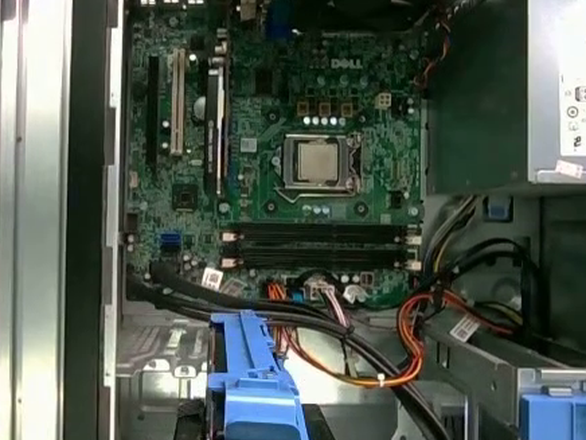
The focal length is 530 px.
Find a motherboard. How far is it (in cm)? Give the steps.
Position in the image: (274, 145)
Opposite edges: (268, 278), (281, 34)
Size in pixels = sqrt((281 - 268)^2 + (278 - 34)^2) = 244 px
True size ≈ 20.3 cm
Distance = focal length * true size / size in pixels = 530 * 20.3 / 244 = 44.1 cm
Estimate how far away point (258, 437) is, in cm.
11.9
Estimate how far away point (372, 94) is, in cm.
44.1
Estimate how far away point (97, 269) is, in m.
0.283
